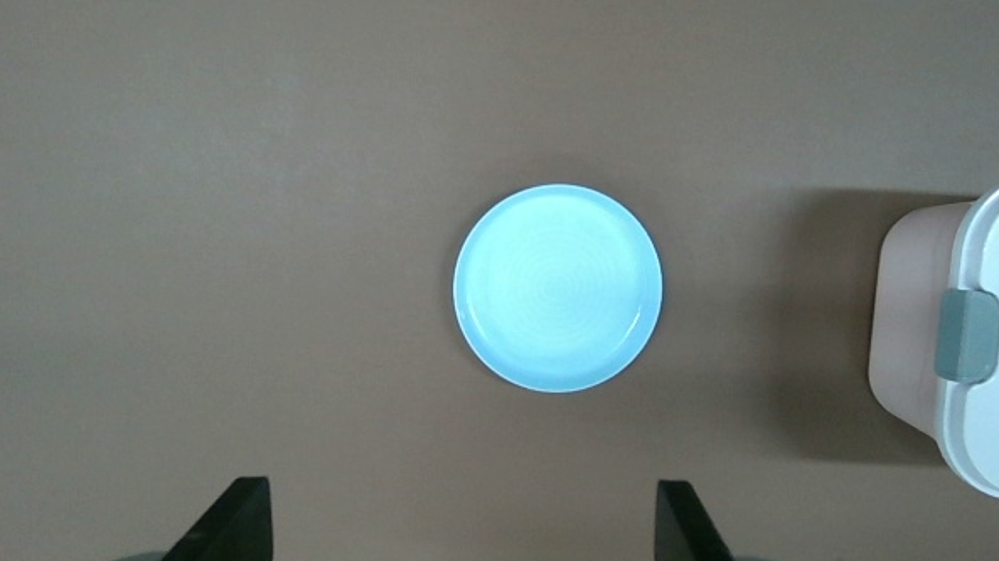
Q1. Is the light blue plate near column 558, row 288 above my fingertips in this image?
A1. Yes.

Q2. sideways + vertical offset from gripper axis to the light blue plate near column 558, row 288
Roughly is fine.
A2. Right by 6 cm, then up by 1 cm.

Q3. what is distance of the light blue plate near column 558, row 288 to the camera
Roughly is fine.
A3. 60 cm.

